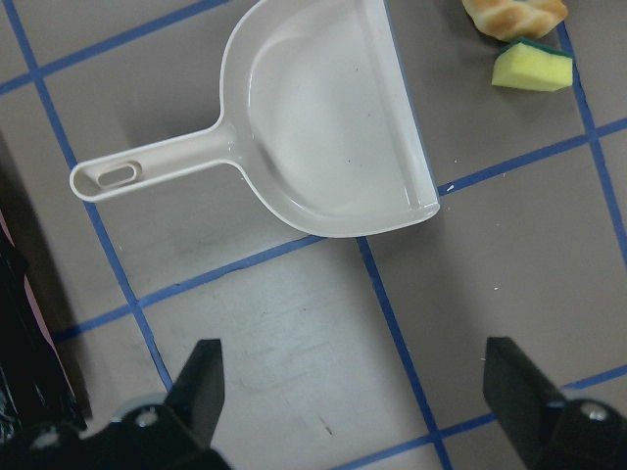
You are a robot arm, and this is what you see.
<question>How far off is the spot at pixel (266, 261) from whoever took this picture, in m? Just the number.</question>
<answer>0.457</answer>
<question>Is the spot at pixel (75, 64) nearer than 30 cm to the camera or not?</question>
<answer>No</answer>
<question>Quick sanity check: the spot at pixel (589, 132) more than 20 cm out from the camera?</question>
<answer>Yes</answer>
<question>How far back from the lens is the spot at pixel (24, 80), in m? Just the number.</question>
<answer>0.438</answer>
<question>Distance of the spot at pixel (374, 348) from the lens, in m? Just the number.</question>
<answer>0.465</answer>
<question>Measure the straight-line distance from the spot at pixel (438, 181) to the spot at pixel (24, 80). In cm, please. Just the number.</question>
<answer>41.1</answer>
